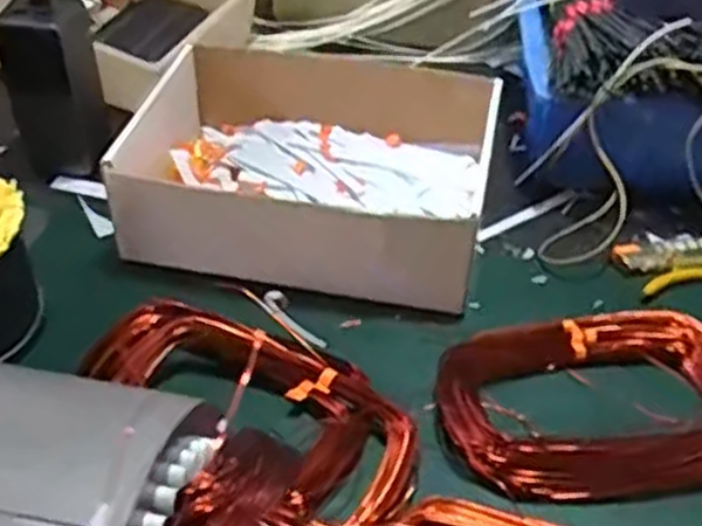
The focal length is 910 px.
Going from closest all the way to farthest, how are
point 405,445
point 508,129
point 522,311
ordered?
point 405,445
point 522,311
point 508,129

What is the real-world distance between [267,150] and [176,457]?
1.402ft

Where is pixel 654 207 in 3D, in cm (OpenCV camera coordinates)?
(22.6, -4.1, 68.6)

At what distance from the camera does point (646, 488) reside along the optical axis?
1.640 ft

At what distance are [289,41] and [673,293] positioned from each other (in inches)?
15.98

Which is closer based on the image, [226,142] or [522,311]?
[522,311]

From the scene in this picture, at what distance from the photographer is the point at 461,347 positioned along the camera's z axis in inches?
22.16

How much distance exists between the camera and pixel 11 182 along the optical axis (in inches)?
21.44

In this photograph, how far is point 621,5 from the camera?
2.203 feet

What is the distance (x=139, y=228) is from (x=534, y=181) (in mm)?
295

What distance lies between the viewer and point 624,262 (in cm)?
63.0

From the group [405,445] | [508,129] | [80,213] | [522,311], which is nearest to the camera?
[405,445]

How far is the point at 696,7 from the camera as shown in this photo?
0.637m

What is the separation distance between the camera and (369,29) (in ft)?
2.708

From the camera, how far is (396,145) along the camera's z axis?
71.0 centimetres

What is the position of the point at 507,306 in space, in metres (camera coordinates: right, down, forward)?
(0.103, 0.029, 0.606)

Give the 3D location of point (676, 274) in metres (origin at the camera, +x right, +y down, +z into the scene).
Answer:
(0.220, 0.008, 0.623)

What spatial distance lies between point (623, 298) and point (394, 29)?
353 millimetres

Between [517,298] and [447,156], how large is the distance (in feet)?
0.483

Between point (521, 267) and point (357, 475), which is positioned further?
point (521, 267)

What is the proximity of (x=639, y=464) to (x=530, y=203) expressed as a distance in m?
0.242

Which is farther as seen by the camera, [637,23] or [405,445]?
[637,23]

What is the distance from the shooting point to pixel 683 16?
640mm
